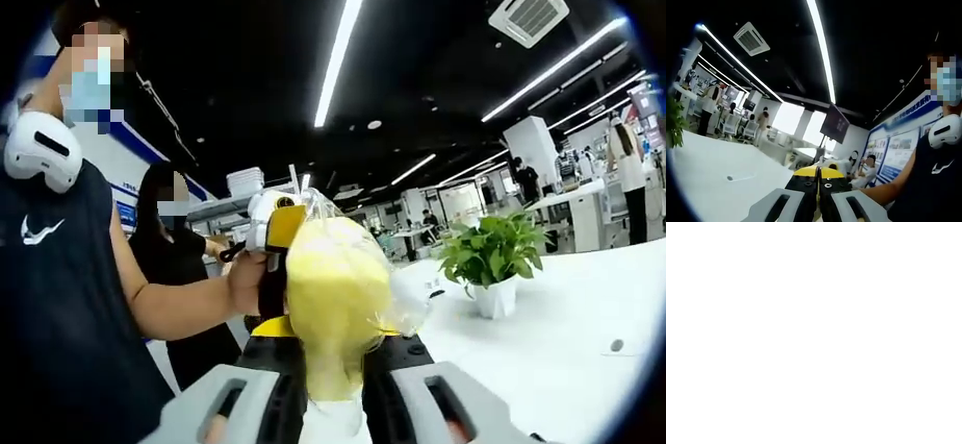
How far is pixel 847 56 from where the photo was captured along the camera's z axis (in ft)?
5.213

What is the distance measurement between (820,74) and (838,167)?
2.724m

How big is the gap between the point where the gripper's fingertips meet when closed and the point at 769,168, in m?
0.869

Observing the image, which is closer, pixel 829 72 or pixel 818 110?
pixel 829 72

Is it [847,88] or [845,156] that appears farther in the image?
[845,156]

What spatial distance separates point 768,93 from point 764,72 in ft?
8.491

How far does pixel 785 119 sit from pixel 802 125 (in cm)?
109.4

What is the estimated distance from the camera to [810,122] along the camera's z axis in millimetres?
5050

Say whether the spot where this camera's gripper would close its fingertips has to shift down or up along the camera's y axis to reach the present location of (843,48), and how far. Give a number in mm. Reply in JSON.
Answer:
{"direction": "up", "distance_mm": 1400}

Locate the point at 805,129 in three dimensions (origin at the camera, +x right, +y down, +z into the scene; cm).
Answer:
(-68.8, 43.4, 496.4)

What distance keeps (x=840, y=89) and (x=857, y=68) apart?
3.649 feet

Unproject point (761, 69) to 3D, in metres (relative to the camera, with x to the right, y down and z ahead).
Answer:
(-2.146, -1.912, 2.831)

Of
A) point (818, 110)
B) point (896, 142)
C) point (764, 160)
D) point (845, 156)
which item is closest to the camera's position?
point (764, 160)

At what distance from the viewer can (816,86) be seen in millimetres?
3253

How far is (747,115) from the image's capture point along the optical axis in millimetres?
3076

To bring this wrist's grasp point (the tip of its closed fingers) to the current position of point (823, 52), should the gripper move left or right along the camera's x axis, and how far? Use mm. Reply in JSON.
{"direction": "right", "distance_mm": 71}

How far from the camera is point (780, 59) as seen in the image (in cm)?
219.1

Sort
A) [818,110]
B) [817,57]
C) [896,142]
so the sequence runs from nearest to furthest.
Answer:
[896,142] → [817,57] → [818,110]

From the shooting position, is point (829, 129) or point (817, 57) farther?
point (817, 57)

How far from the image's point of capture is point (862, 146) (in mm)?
4257

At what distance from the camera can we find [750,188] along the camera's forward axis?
35.7 cm

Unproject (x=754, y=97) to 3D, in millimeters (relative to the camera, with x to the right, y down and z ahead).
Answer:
(-4163, -1515, 5219)

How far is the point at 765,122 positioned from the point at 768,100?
3.155m

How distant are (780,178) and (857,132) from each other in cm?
445.5

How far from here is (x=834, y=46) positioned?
142.9 cm

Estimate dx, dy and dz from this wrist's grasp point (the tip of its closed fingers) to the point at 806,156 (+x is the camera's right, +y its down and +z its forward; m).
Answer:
(-0.305, 0.794, 2.072)

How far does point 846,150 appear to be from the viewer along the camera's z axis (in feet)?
14.143
